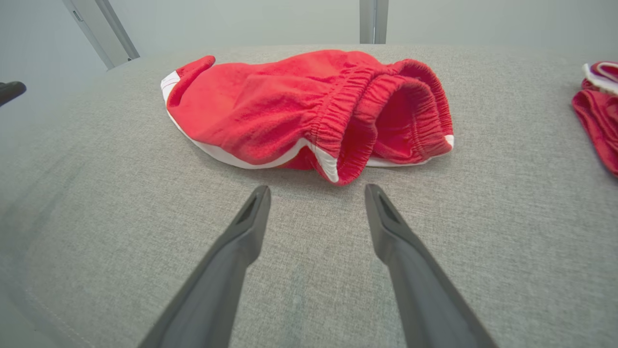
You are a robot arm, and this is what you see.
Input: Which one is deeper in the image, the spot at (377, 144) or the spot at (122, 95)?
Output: spot at (122, 95)
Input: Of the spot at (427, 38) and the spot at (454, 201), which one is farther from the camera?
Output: spot at (427, 38)
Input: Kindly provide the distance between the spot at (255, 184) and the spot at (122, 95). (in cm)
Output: 31.7
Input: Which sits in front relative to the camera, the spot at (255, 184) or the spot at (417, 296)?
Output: spot at (417, 296)
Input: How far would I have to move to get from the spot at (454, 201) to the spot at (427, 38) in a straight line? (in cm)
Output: 58.8
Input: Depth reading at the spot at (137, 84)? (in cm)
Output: 37.2
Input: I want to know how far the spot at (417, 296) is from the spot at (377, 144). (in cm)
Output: 11.8
